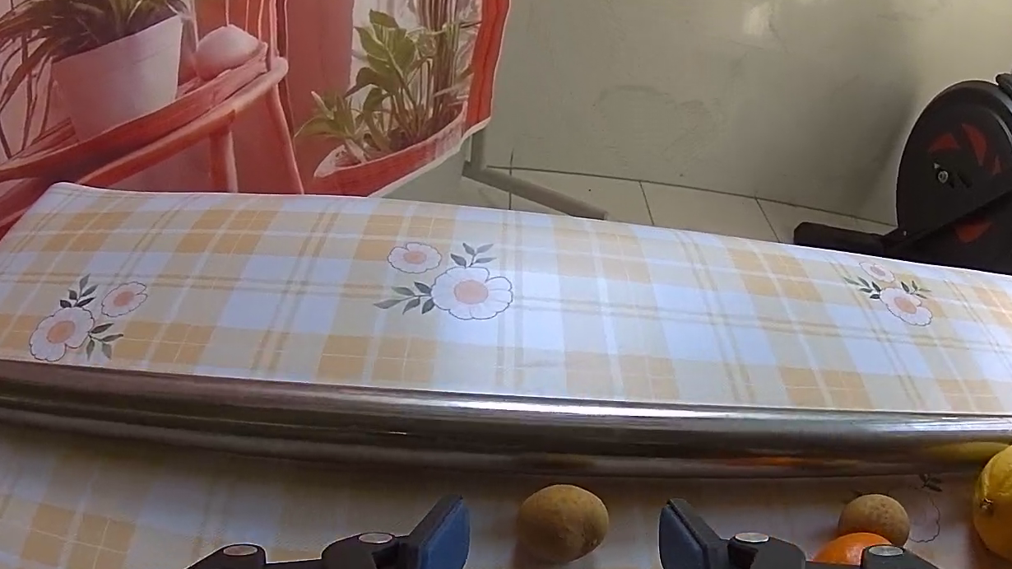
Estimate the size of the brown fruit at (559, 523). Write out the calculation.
Physical size ≈ 3.0 cm
Edge pixels: (517, 523), (608, 523)
Size in pixels = 608 - 517 = 91 px
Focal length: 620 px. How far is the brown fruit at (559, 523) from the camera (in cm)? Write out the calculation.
Distance from the camera = focal length × physical size / size in pixels = 620 × 3.0 / 91 = 20.4 cm
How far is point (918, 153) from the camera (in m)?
1.153
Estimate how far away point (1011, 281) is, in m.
0.422
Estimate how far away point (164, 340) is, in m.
0.240
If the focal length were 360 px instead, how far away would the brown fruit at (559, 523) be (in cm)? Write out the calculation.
Distance from the camera = focal length × physical size / size in pixels = 360 × 3.0 / 91 = 11.9 cm
